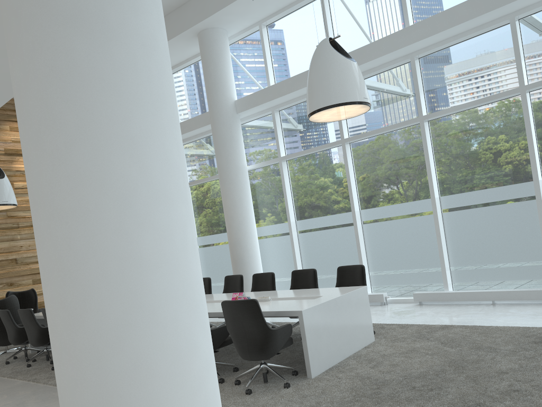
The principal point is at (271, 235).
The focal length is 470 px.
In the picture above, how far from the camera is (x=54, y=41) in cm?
172

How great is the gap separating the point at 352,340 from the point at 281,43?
6.90 metres

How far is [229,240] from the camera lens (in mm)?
10218

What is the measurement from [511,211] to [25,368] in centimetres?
818

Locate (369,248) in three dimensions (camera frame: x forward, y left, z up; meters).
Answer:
(9.08, -1.91, -0.24)

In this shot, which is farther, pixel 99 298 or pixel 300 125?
pixel 300 125

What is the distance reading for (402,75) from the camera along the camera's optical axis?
27.3ft

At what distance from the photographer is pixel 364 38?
343 inches

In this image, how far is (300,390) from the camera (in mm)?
4637

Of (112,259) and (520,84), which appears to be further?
(520,84)

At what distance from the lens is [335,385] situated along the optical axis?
4.65 meters

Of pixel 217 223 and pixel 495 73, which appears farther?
pixel 217 223

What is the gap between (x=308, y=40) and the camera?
952 centimetres

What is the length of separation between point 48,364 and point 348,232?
5850mm

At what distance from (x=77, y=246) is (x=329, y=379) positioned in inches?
145

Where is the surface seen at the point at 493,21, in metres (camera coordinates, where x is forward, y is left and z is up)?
(7.09, -3.35, 3.24)

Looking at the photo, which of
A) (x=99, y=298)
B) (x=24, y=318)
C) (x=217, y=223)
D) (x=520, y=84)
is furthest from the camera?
(x=217, y=223)

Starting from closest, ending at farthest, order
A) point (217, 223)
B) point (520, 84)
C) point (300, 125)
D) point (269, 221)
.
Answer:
1. point (520, 84)
2. point (300, 125)
3. point (269, 221)
4. point (217, 223)

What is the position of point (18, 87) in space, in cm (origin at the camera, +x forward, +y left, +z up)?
(181, 97, 57)

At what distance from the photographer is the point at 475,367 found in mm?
4565

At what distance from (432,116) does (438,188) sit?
3.99ft

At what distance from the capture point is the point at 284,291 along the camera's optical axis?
6841mm

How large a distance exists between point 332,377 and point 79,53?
13.4 feet
